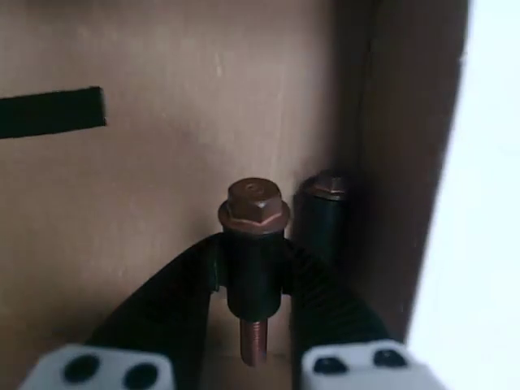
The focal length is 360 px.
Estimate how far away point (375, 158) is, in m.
0.150
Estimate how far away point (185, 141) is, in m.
0.171
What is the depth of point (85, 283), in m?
0.176
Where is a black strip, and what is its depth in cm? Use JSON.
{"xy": [49, 112], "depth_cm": 16.8}
